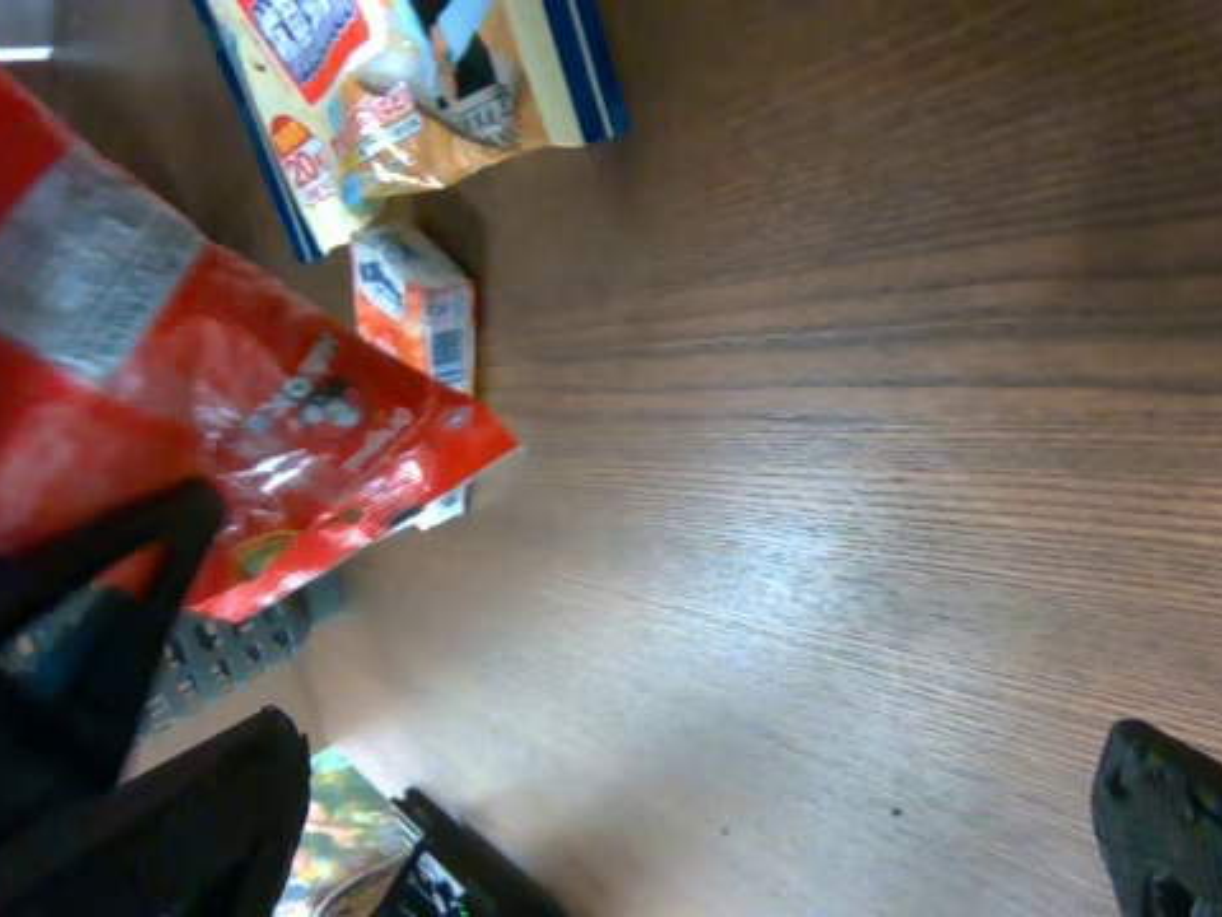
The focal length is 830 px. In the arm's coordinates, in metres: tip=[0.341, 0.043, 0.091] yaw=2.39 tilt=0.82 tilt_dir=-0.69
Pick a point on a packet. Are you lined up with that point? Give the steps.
Packet: pixel (113, 365)
Going straight down, the gripper lands at: (1093, 476)
Offset right in the image: about -0.170 m
Offset up in the image: about 0.006 m
Image right, in the arm's axes = (cos(yaw), sin(yaw)) = (cos(2.39), sin(2.39)) = (-0.731, 0.683)
Image up, in the arm's axes = (-sin(yaw), cos(yaw)) = (-0.683, -0.731)
Move = offset right * image right + offset up * image up = -0.170 * (-0.731, 0.683) + 0.006 * (-0.683, -0.731) = (0.120, -0.120) m
Goal = tip + move = (0.341, 0.043) + (0.120, -0.120) = (0.461, -0.077) m
Length of the move = sqrt(0.120^2 + (-0.120)^2) = 0.170 m
Lined up (within 0.02 m)? 0.170 >= 0.02, so no
